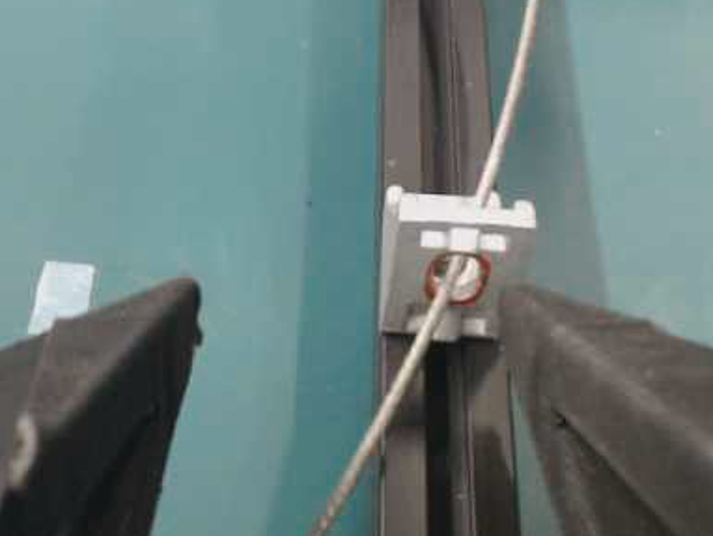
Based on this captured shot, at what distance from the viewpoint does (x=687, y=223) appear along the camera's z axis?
25.8cm

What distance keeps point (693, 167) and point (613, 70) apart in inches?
1.32

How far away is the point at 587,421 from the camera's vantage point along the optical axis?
11.8cm

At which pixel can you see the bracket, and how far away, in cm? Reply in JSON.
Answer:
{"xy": [458, 232], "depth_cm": 16.9}

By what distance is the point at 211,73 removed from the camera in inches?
10.86

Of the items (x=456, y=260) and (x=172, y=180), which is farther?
(x=172, y=180)

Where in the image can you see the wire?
(376, 441)

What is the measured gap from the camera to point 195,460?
213mm

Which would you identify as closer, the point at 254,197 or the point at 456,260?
the point at 456,260

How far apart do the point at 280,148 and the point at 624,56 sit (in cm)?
8.8

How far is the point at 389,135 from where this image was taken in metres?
0.215

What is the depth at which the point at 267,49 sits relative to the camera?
28.3 centimetres

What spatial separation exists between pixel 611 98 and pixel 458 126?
0.251ft

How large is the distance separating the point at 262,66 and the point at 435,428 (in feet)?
0.408

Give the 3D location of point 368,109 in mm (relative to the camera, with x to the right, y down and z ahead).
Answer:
(3, -36, 272)

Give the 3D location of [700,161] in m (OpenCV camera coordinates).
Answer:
(0.076, -0.023, 0.270)

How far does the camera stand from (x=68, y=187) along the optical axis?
25.1 cm

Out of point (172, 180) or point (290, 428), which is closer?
point (290, 428)

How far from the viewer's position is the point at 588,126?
10.81 inches
